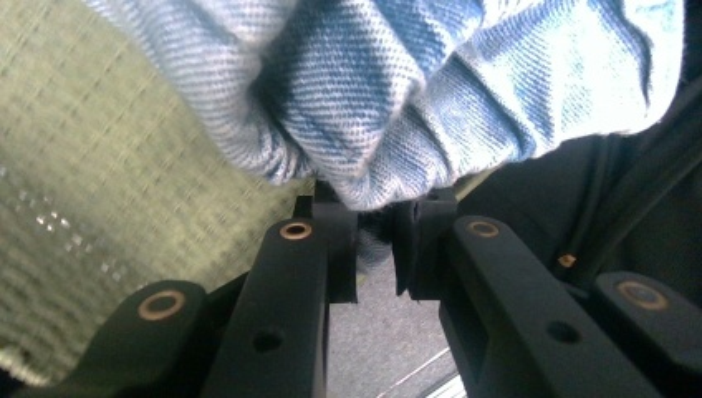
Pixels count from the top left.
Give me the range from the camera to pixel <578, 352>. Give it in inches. 2 inches
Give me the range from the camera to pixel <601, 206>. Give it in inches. 14 inches
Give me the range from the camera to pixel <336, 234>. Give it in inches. 4 inches
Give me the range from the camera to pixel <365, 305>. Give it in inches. 42 inches
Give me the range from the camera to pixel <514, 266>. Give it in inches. 3 inches
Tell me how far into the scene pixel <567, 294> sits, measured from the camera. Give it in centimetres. 6 centimetres
